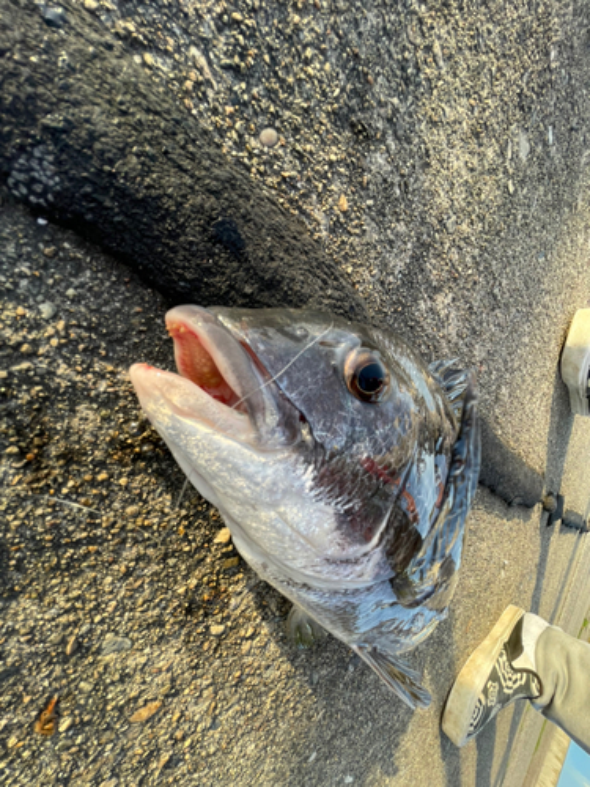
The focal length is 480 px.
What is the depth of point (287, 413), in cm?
26.0
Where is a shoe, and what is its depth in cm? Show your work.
Location: (490, 680)
Opposite edges: (453, 742), (523, 609)
Size in the image = √((523 - 453)² + (742 - 609)²) = 150 px
Physical size ≈ 24.0 cm
Distance from the camera = focal length · physical size / size in the image = 480 · 24.0 / 150 = 76.8 cm
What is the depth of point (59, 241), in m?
0.30
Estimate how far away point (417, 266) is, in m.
0.52
